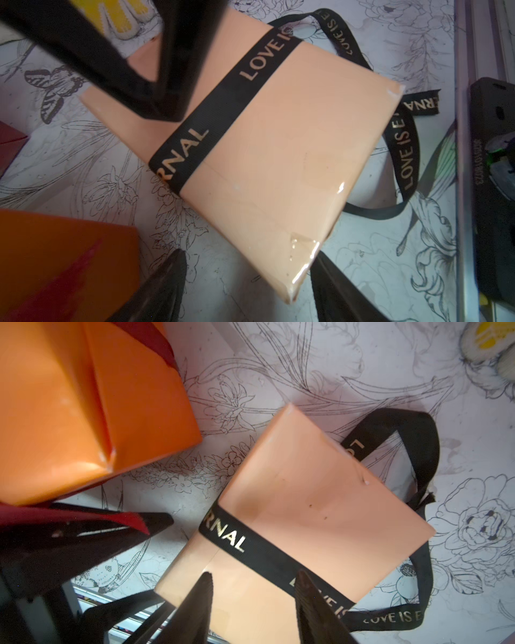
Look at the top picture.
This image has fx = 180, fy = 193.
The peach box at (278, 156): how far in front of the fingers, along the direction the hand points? Close to 0.9 in.
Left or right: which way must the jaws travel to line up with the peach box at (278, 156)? Looks like right.
